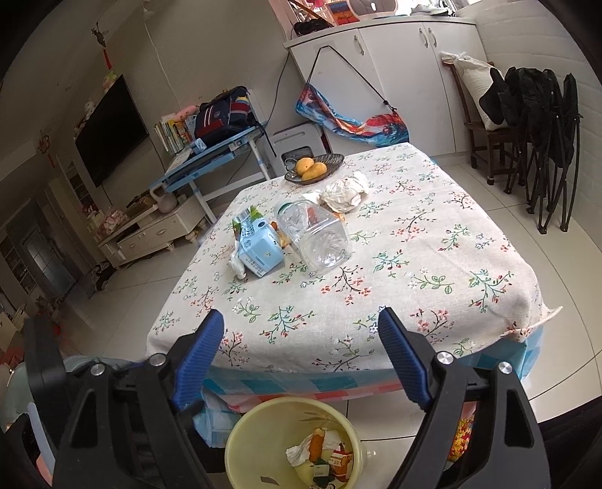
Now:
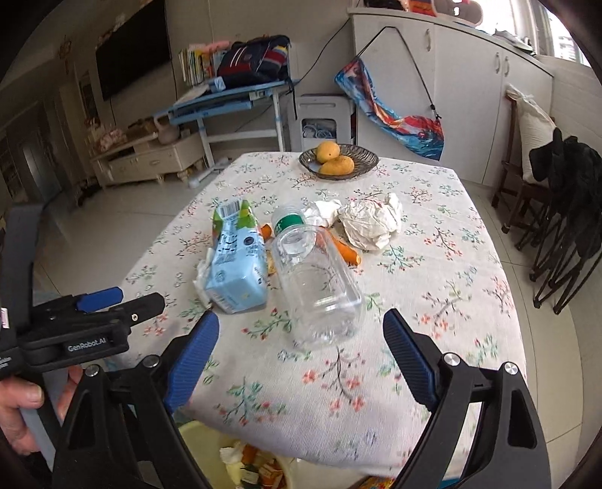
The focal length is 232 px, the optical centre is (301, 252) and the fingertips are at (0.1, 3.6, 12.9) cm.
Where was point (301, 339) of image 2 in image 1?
[314, 271]
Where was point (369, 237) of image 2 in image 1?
[345, 202]
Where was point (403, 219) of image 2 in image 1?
[371, 186]
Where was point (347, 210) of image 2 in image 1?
[325, 190]
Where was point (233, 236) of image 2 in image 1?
[250, 226]
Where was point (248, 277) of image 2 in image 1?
[266, 238]
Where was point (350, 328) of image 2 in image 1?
[346, 254]
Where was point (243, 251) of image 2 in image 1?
[259, 229]
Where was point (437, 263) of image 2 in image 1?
[402, 200]
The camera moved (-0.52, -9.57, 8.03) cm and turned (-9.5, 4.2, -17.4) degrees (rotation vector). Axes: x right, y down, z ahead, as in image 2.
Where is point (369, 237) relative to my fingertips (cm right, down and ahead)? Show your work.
Match in image 1: (345, 202)
Lens distortion: small
Without the rotation = (345, 202) rotated by (9.5, -4.2, 17.4) degrees = (349, 175)
Parallax in y = 175 - 237 = -62 px
Pixels from centre = 175 - 252 = -77 px
Depth = (focal length * move down - pixels from centre * move ahead) / parallax = (232 * (-9.57) - (-77) * 8.03) / (-62) = (-2220.24 - (-618.31)) / (-62) = -1601.93 / (-62) = 25.8 cm
Right of the camera ~ 7.8 cm
Down from the camera ~ -1.7 cm
From the fingertips = (right, down, depth) - fingertips = (7.8, -1.7, 25.8) - (0.1, 3.6, 12.9) = (7.7, -5.3, 12.9) cm
Between the fingers? no
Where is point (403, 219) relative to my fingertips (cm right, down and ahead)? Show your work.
Match in image 1: (371, 186)
Lens distortion: small
Without the rotation = (371, 186) rotated by (9.5, -4.2, 17.4) degrees = (379, 168)
Parallax in y = 168 - 219 = -51 px
Pixels from centre = 168 - 252 = -84 px
Depth = (focal length * move down - pixels from centre * move ahead) / parallax = (232 * (-9.57) - (-84) * 8.03) / (-51) = (-2220.24 - (-674.52)) / (-51) = -1545.72 / (-51) = 30.3 cm
Right of the camera ~ 14.5 cm
Down from the camera ~ -4.6 cm
From the fingertips = (right, down, depth) - fingertips = (14.5, -4.6, 30.3) - (0.1, 3.6, 12.9) = (14.4, -8.2, 17.4) cm
Between the fingers? no
